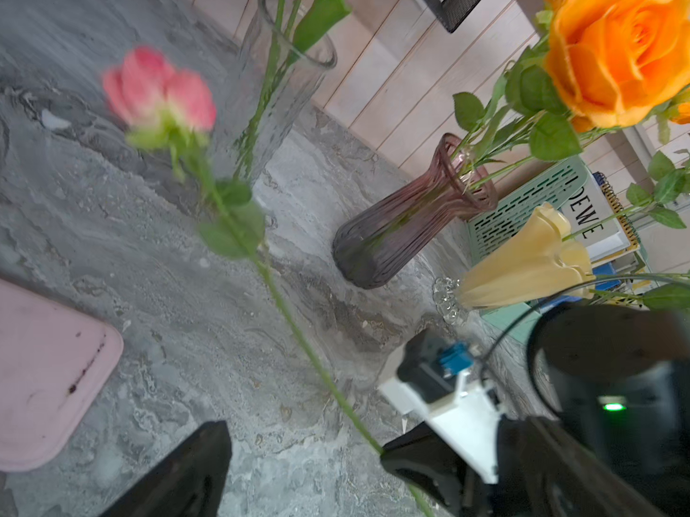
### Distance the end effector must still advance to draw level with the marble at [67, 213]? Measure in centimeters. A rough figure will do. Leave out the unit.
20

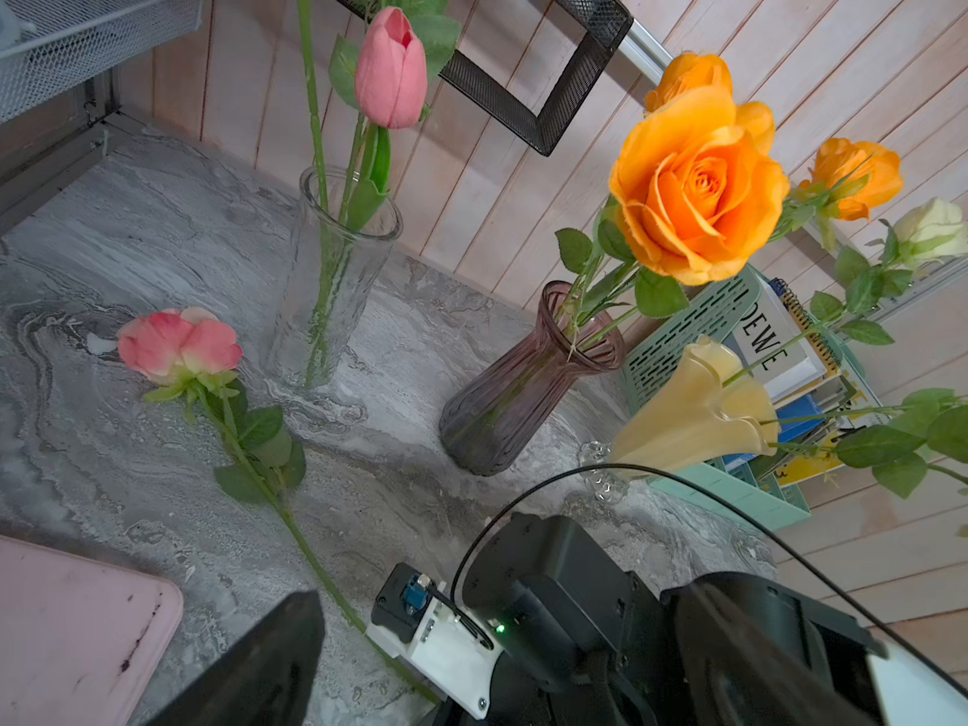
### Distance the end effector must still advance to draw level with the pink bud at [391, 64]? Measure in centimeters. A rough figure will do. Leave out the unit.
17

